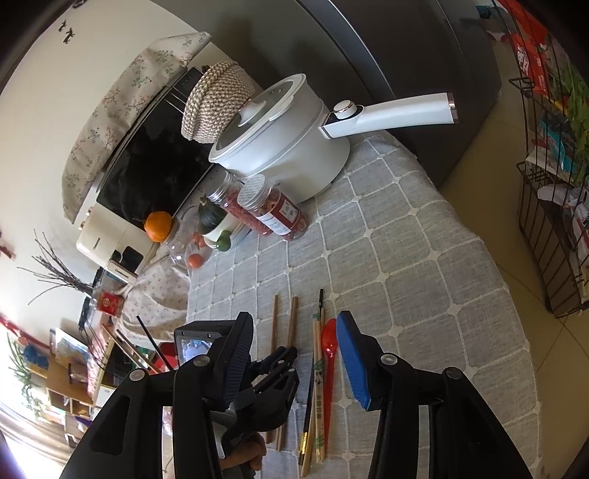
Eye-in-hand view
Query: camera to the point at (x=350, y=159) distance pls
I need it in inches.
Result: ~15 in
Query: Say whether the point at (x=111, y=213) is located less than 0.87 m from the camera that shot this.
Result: yes
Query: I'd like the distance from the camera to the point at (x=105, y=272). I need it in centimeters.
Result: ~66 cm
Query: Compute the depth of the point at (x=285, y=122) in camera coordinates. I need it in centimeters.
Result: ~28 cm
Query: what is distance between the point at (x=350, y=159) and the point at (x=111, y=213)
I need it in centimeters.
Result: ~72 cm
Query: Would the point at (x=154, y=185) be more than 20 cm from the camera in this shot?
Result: yes
